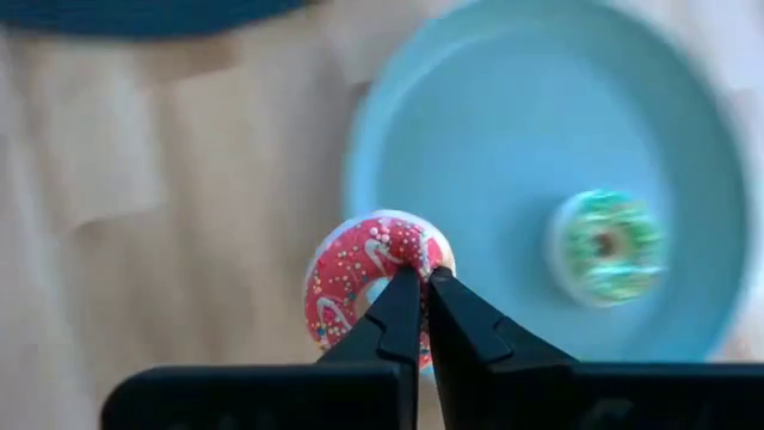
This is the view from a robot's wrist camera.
From the camera's view, to catch the tiny green-iced donut located at x=605, y=239 before it topples sideways into the tiny red-pink donut located at x=383, y=240, put the support on its left or right side?

left

Suppose the tiny red-pink donut located at x=383, y=240 got nudged directly toward the tiny green-iced donut located at x=605, y=239. Would it move to the left or right in the image?

right

With only the camera's flash lighting them and equally reflective surfaces, which should I tell someone will look dimmer, the tiny green-iced donut located at x=605, y=239 or the tiny red-pink donut located at x=383, y=240?

the tiny green-iced donut

Would a camera move just long enough to touch the tiny red-pink donut located at x=383, y=240 be too short to touch the tiny green-iced donut located at x=605, y=239?

yes

